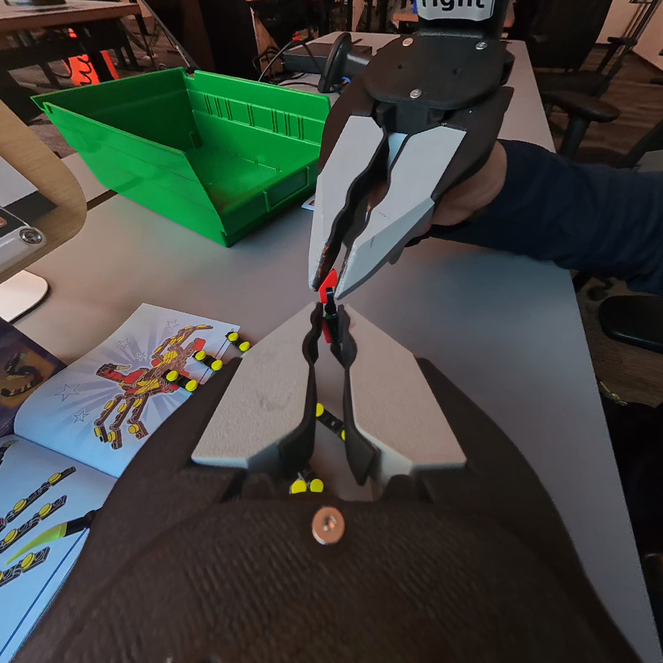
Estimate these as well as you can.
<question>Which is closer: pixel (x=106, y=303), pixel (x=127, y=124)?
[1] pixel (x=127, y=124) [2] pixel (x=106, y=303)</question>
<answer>2</answer>
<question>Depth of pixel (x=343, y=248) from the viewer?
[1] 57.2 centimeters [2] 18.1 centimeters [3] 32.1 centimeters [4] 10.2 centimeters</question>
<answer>3</answer>
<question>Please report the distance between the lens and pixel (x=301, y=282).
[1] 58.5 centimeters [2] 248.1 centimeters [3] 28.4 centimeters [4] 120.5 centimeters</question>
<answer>3</answer>
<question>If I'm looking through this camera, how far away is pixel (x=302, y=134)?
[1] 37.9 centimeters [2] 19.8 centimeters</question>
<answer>1</answer>
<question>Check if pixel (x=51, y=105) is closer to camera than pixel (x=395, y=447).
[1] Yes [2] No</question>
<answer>2</answer>
